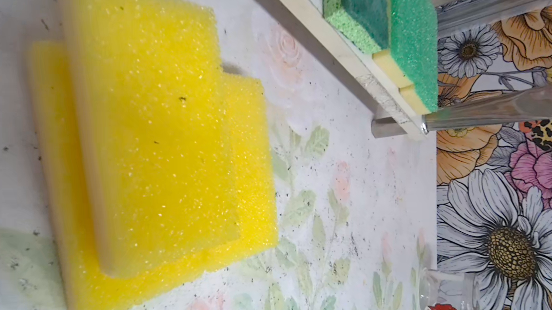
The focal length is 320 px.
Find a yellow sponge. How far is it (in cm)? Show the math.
Pixel: (141, 39)
Opposite edges: (78, 125), (221, 104)
Size in the image = sqrt((221 - 78)^2 + (125 - 104)^2) = 145 px
Actual size ≈ 6.7 cm
Depth = focal length * actual size / size in the image = 320 * 6.7 / 145 = 14.8 cm
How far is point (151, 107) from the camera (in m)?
0.14
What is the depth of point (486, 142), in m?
0.72
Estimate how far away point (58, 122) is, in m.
0.13
